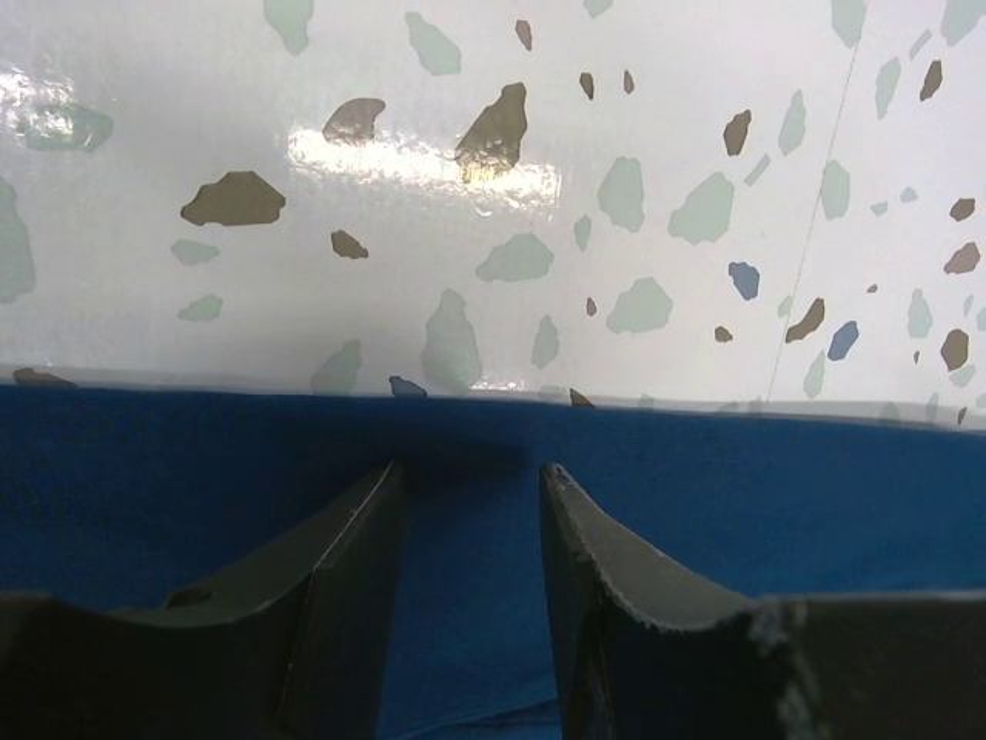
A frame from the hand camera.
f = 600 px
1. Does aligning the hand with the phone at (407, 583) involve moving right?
Not in the image
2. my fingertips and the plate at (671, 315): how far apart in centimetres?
Not in this picture
